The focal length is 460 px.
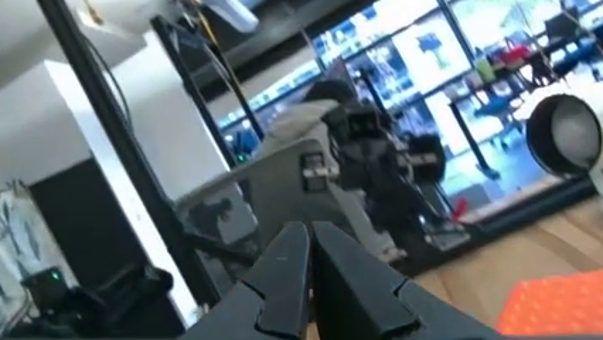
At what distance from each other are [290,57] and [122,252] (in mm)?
2419

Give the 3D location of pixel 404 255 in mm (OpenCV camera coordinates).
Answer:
(167, 141, 770)

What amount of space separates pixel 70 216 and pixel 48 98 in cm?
93.2

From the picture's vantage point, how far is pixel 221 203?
1.015 metres

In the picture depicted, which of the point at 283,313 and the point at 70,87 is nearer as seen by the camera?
the point at 283,313

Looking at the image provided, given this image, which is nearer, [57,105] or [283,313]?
[283,313]

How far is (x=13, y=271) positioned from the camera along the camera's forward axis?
275.5 centimetres

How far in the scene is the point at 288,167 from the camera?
3.179ft

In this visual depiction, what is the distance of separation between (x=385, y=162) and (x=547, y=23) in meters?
4.046

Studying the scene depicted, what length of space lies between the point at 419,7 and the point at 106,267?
341.3 centimetres

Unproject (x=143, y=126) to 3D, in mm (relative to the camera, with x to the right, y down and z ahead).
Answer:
(-1265, -346, 3608)

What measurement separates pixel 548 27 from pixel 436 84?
97.7cm

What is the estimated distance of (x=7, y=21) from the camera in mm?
3105

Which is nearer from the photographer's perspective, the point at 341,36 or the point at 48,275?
the point at 48,275

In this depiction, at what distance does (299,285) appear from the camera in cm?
7.4

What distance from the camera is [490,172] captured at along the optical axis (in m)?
3.827

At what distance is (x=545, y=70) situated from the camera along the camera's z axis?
3.896 meters

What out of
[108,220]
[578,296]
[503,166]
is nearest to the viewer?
[578,296]

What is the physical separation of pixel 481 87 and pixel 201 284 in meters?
3.728

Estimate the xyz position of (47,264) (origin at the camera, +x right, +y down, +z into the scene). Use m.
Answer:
(-1.726, 0.638, 3.014)

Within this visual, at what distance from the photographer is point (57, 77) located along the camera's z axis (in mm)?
3411

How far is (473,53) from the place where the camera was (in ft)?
13.312

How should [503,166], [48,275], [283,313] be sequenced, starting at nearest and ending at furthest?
[283,313], [48,275], [503,166]
